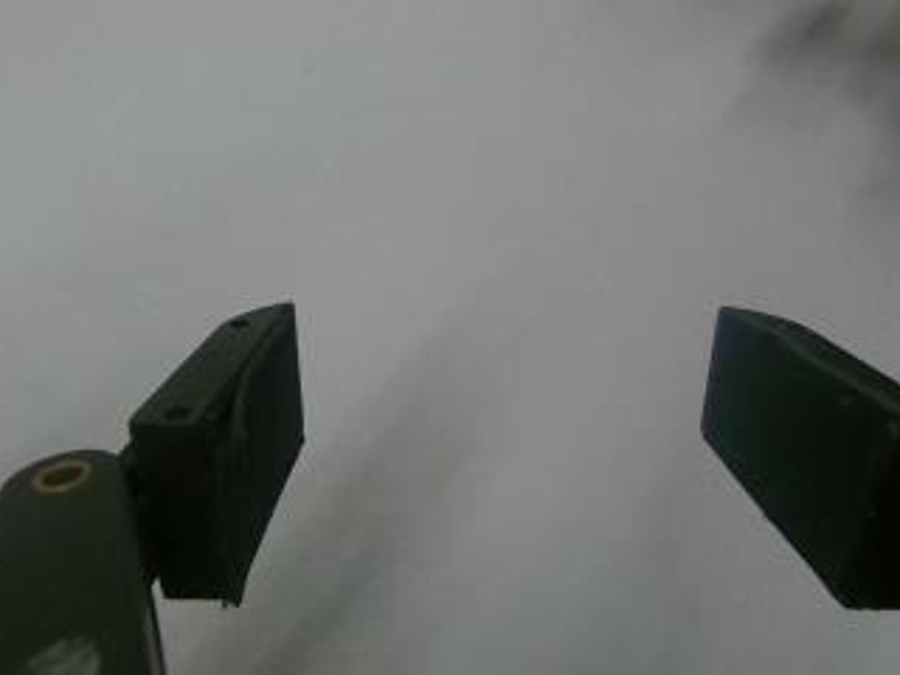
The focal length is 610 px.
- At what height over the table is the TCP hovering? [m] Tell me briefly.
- I'd estimate 0.048 m.
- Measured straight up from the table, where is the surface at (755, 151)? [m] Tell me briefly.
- It's 0.000 m up.
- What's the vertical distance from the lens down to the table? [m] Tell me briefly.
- It's 0.146 m up.
